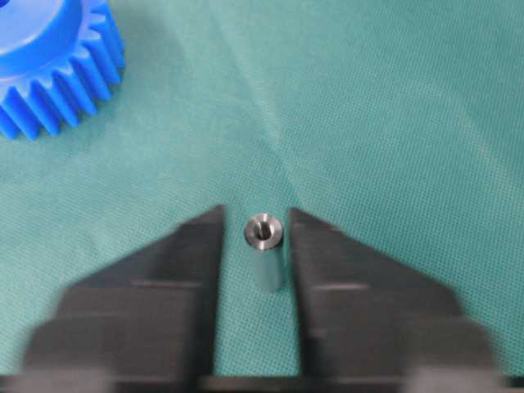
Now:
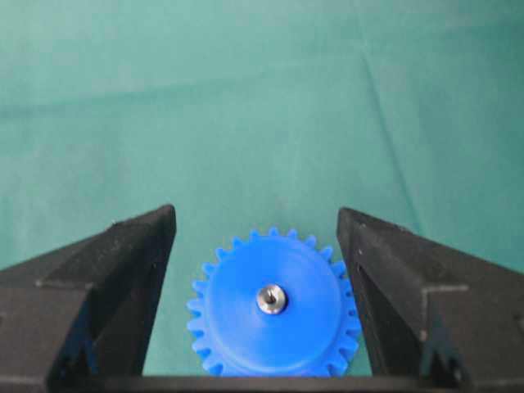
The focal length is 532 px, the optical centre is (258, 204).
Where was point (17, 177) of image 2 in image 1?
out of view
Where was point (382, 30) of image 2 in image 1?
out of view
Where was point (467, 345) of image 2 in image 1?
on the gripper
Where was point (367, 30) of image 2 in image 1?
out of view
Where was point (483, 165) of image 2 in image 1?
out of view
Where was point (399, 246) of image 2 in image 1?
on the gripper
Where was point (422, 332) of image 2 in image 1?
on the gripper
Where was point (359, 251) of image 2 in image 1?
on the gripper
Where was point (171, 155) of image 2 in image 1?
out of view
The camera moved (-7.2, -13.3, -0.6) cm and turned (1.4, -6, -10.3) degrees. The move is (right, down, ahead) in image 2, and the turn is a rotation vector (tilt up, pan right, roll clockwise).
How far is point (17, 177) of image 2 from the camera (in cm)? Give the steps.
In image 1: out of view, so can't triangulate
Depth by eye: about 31.1 cm
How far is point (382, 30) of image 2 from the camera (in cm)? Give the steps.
In image 1: out of view, so can't triangulate
Depth by eye: about 34.4 cm
